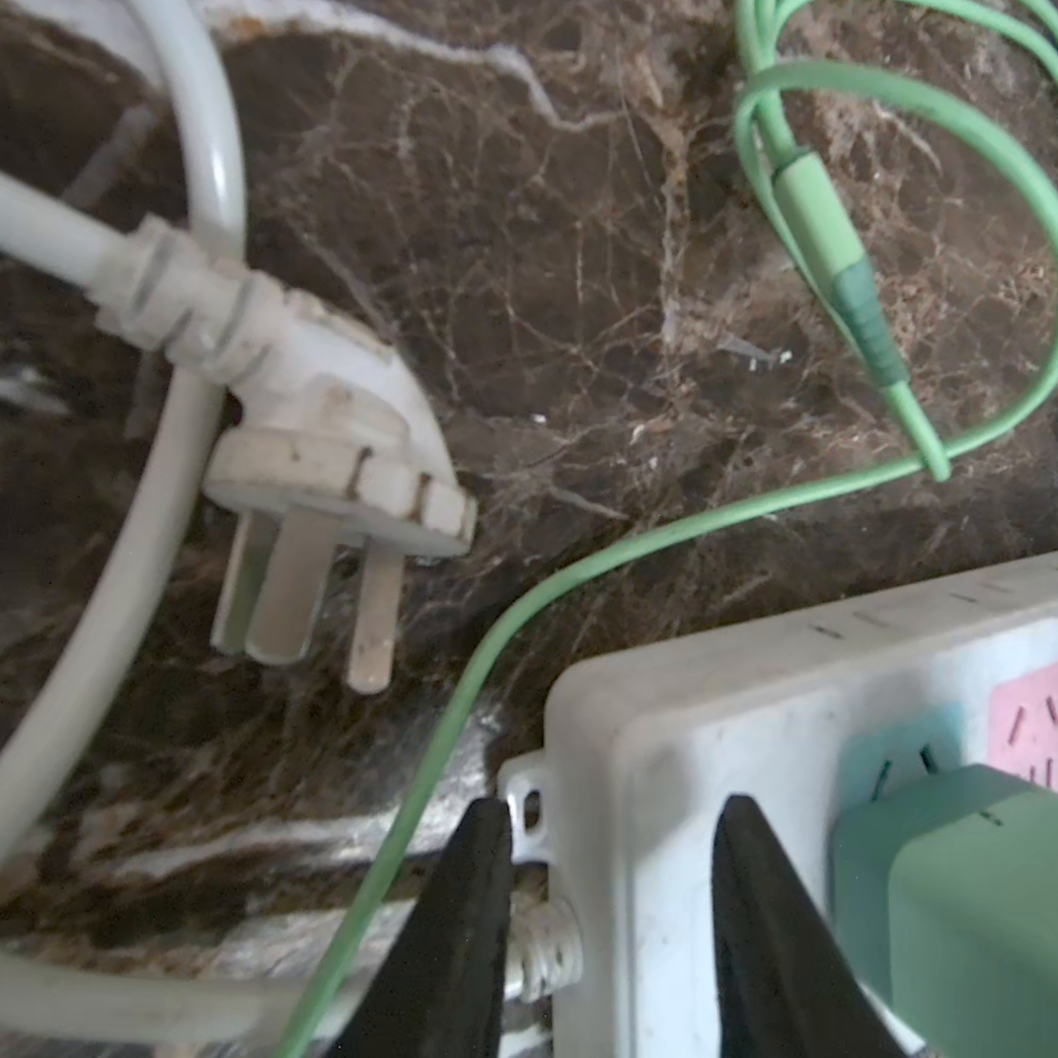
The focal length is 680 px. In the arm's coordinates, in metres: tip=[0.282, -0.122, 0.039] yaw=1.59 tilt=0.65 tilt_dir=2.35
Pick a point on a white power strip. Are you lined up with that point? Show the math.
White power strip: pixel (752, 716)
Where the gripper would land if it went straight down: (593, 814)
Error right in the picture ≈ 0.025 m
Error up in the picture ≈ 0.011 m
Picture right, in the arm's axes = (cos(yaw), sin(yaw)) = (cos(1.59), sin(1.59)) = (-0.019, 1.000)
Picture up, in the arm's axes = (-sin(yaw), cos(yaw)) = (-1.000, -0.019)
Move = error right · picture right + error up · picture up = 0.025 · (-0.019, 1.000) + 0.011 · (-1.000, -0.019) = (-0.011, 0.025) m
Target = tip + move = (0.282, -0.122) + (-0.011, 0.025) = (0.271, -0.097) m
Distance to move = √((-0.011)² + 0.025²) = 0.027 m
Lined up (within 0.02 m)? 0.027 ≥ 0.02, so no
